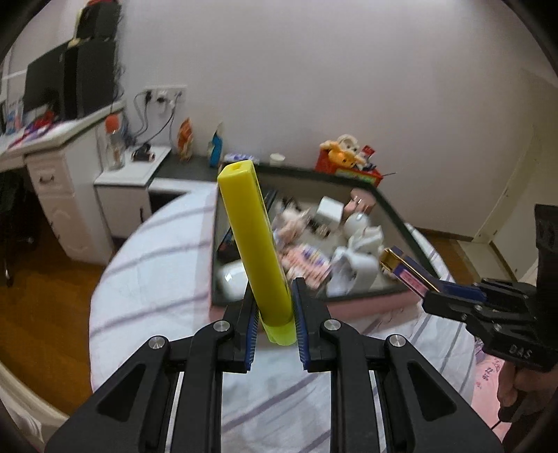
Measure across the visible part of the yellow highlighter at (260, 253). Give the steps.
Real size ~ 1.4 cm
Edge pixels: (241, 259), (274, 250)
Size in pixels = sqrt((274 - 241)**2 + (259 - 250)**2) = 34 px
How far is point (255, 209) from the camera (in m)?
0.080
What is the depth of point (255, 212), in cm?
8.0
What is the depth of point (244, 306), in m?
0.092
